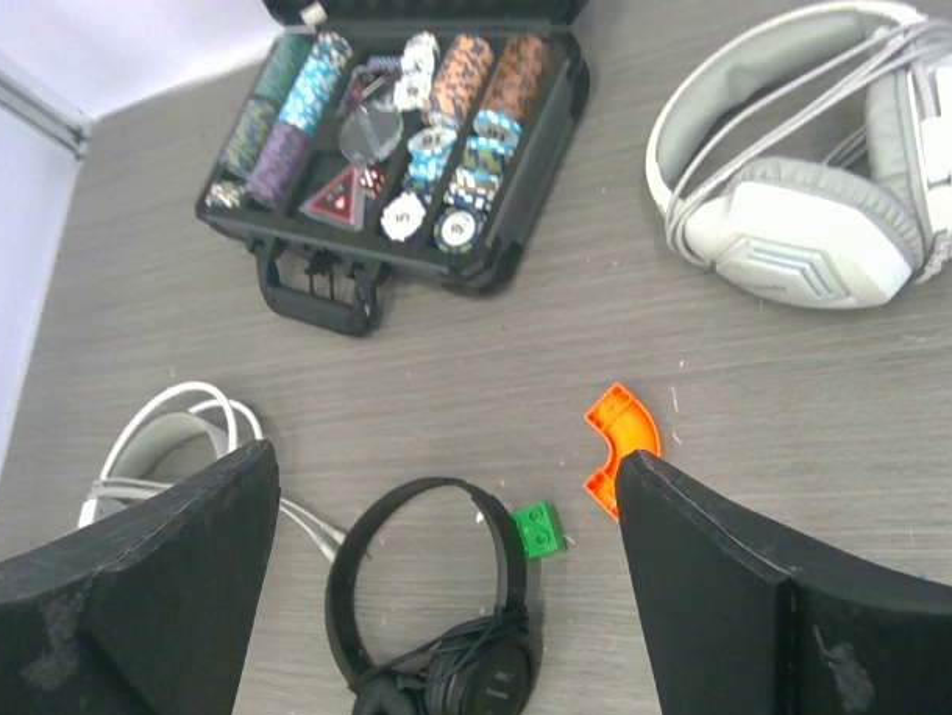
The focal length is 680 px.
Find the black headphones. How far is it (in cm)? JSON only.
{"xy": [450, 701], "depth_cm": 38.0}
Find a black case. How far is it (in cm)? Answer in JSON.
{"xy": [362, 256], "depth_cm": 53.4}
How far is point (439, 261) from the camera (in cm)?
49.7
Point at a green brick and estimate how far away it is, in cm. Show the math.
Pixel: (537, 519)
Edge pixels: (532, 506), (548, 554)
Span in the image = √((548 − 532)² + (554 − 506)²) = 51 px
Actual span ≈ 3.2 cm
Depth = focal length × actual span ÷ span in the image = 680 × 3.2 ÷ 51 = 42.7 cm
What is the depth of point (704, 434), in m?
0.425
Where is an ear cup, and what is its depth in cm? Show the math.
Pixel: (827, 183)
Edge pixels: (750, 163), (921, 238)
Span in the image = √((921 − 750)² + (238 − 163)²) = 187 px
Actual span ≈ 9.2 cm
Depth = focal length × actual span ÷ span in the image = 680 × 9.2 ÷ 187 = 33.5 cm
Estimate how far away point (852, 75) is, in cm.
36.1
